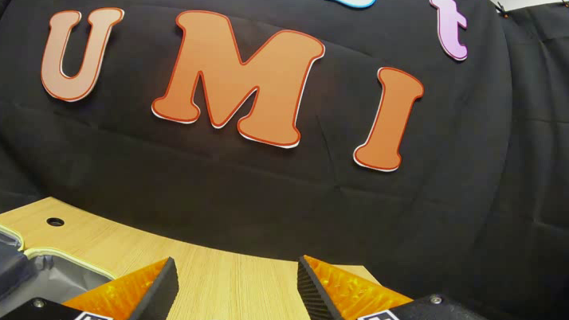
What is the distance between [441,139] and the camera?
2.176 feet

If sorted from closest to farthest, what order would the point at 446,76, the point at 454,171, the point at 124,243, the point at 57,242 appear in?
the point at 57,242 → the point at 124,243 → the point at 446,76 → the point at 454,171

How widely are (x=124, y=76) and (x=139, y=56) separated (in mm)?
63

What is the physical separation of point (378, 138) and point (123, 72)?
0.65m

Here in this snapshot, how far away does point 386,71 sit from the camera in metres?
0.58

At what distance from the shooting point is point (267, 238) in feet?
2.23

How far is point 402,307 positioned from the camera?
0.255 feet

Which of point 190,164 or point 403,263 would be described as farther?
point 403,263

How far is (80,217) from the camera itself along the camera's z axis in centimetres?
54.7

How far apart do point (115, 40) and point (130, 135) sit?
278 mm

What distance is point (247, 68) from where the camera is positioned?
52.4 centimetres

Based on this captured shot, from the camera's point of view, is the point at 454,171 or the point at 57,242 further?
the point at 454,171

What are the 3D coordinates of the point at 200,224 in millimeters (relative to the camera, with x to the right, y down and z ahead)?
(-218, 197, 638)

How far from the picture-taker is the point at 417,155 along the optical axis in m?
0.66

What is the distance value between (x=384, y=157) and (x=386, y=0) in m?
0.49

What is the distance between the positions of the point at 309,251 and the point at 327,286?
646 millimetres

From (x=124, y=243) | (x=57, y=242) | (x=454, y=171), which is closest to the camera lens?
(x=57, y=242)

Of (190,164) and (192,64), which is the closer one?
(192,64)

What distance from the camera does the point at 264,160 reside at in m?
0.59

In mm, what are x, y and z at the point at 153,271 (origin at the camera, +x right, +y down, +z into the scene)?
(-68, 72, 115)

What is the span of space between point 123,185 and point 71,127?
0.761 feet

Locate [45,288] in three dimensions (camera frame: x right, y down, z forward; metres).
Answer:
(-0.414, 0.286, 0.253)

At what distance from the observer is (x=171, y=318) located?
35.6cm
